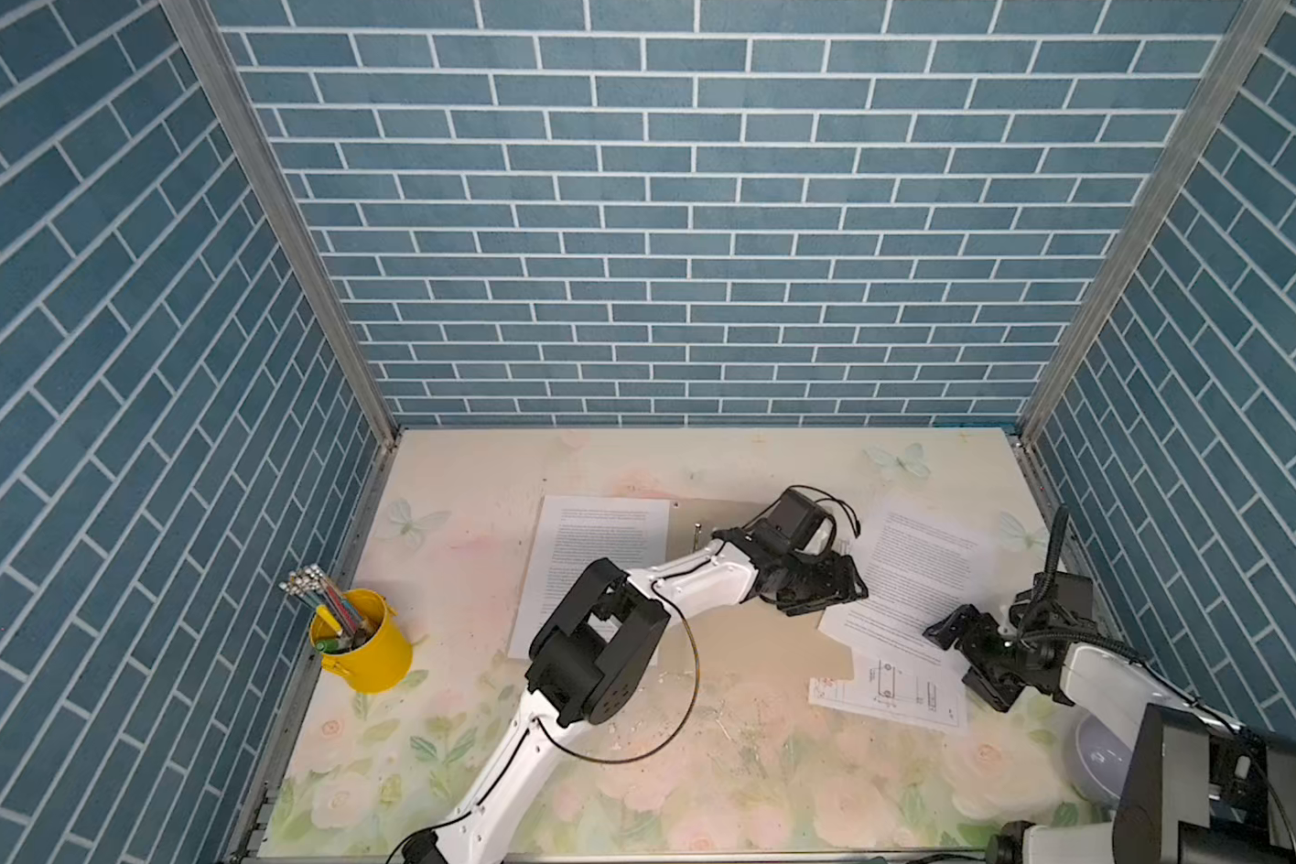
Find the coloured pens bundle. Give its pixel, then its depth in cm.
(312, 582), 82.8 cm
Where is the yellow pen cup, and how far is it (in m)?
(358, 635), 0.839 m
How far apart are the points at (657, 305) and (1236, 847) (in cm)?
92.2
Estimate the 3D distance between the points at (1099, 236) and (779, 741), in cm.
86.4
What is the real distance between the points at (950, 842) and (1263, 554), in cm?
49.0
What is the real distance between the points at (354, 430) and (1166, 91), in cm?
129.3
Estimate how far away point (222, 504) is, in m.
0.828
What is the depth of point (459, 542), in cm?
108.5
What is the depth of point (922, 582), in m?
1.037
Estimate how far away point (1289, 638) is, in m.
0.742
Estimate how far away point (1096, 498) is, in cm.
109.5
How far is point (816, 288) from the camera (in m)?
1.057
